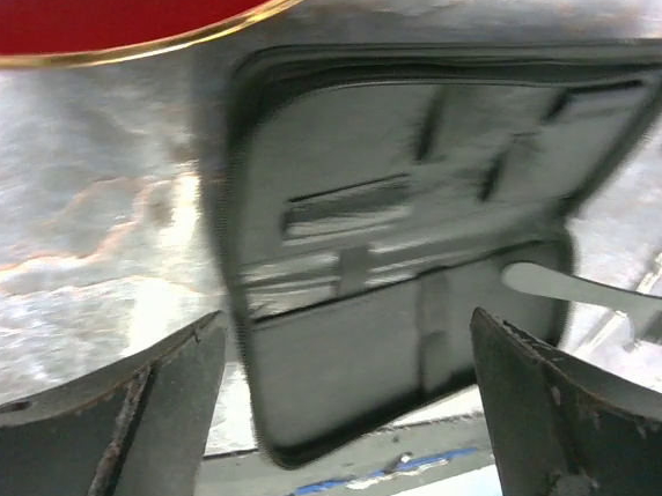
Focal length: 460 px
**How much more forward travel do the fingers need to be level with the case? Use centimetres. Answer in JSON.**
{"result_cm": 6.6}

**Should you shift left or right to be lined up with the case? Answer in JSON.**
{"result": "right"}

